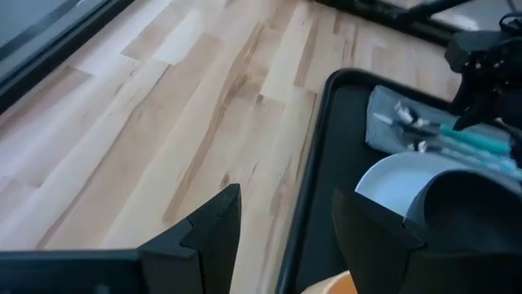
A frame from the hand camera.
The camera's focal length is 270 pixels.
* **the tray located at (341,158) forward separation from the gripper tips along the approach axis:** 0.248 meters.
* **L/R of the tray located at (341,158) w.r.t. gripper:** Right.
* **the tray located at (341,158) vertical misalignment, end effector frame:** Down: 0.082 meters.
